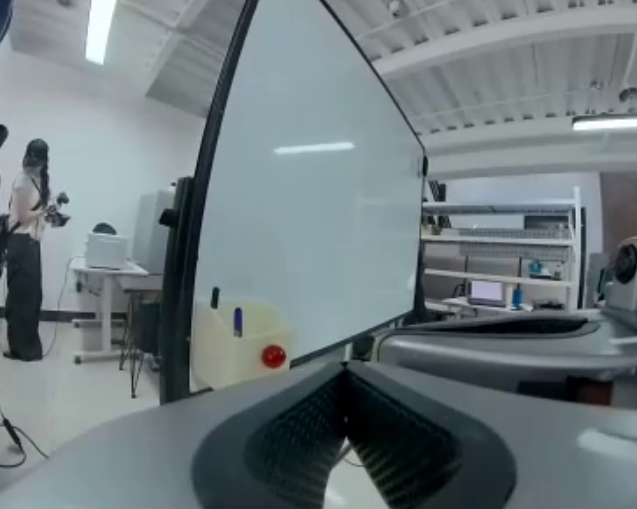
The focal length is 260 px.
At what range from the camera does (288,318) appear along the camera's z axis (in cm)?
54.1

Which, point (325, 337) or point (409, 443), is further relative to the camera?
point (325, 337)

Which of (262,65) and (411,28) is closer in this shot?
(262,65)

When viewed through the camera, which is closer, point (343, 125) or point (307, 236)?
point (307, 236)

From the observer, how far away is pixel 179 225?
333 mm

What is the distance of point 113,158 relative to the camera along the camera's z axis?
2.39 meters

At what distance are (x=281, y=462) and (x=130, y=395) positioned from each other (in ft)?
6.96

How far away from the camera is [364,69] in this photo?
0.73 meters

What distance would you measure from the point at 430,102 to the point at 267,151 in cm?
309.0

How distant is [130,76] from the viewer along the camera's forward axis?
7.503 ft

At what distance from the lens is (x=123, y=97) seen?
92.40 inches

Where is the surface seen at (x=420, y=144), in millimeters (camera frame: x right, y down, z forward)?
(545, -592, 1292)

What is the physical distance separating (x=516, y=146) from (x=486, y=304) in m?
2.20

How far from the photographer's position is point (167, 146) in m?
2.88

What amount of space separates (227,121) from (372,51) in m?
2.44

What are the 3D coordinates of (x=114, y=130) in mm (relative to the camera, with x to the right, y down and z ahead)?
(-2246, -1311, 2349)

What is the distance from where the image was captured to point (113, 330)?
7.629ft
